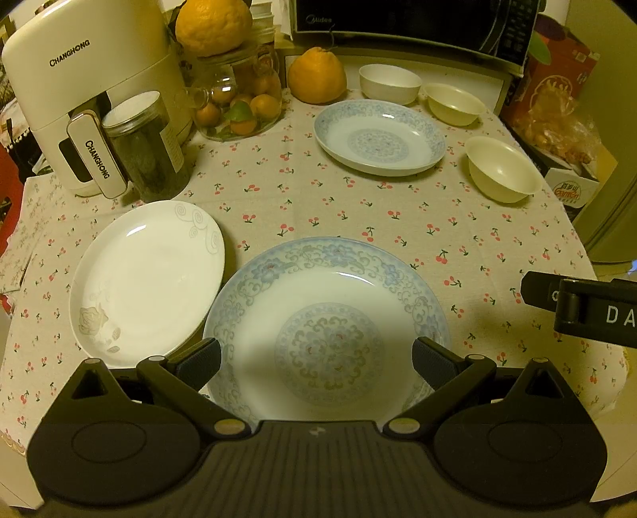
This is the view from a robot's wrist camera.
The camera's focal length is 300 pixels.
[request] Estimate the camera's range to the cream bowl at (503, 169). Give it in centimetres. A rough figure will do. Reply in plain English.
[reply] Looking through the camera, the cream bowl at (503, 169) is about 34 centimetres away.
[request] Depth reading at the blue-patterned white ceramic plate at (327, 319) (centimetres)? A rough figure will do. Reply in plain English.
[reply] The z-distance from the camera to the blue-patterned white ceramic plate at (327, 319) is 23 centimetres.
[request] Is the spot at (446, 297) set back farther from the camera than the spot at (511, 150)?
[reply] No.
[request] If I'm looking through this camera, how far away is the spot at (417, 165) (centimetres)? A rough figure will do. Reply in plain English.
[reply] The spot at (417, 165) lies at roughly 33 centimetres from the camera.
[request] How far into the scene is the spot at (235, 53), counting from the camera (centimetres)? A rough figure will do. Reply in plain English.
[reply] The photo places the spot at (235, 53) at a depth of 28 centimetres.
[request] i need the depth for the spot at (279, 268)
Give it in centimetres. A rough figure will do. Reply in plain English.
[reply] The photo places the spot at (279, 268) at a depth of 24 centimetres.
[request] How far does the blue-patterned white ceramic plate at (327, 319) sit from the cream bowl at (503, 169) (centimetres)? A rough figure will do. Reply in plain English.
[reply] The Euclidean distance from the cream bowl at (503, 169) to the blue-patterned white ceramic plate at (327, 319) measures 33 centimetres.
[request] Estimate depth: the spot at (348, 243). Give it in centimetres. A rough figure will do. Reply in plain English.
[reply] Seen from the camera, the spot at (348, 243) lies at a depth of 24 centimetres.
